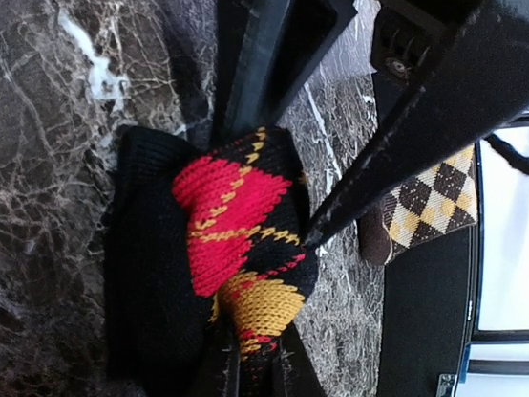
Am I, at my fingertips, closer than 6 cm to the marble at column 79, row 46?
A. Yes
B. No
B
